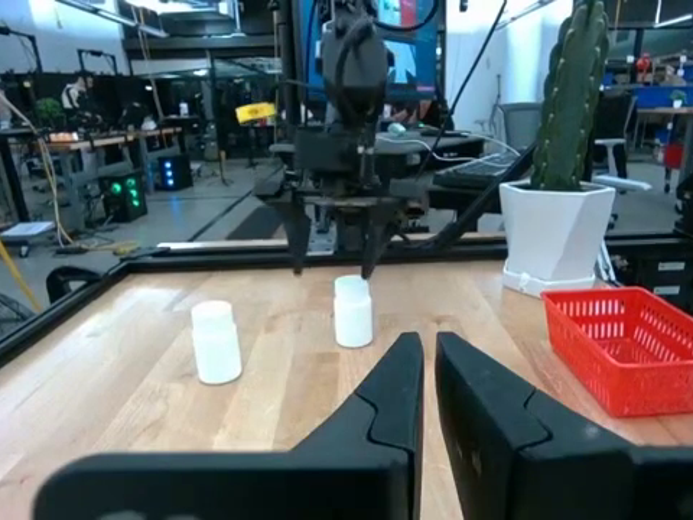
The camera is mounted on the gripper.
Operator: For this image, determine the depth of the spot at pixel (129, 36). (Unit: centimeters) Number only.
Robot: 495.3
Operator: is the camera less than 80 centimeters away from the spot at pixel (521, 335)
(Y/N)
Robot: Y.
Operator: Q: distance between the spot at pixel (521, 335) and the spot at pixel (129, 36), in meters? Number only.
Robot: 5.584
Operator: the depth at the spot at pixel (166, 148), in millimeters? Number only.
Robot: 5064
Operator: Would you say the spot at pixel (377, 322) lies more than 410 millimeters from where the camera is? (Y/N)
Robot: Y.
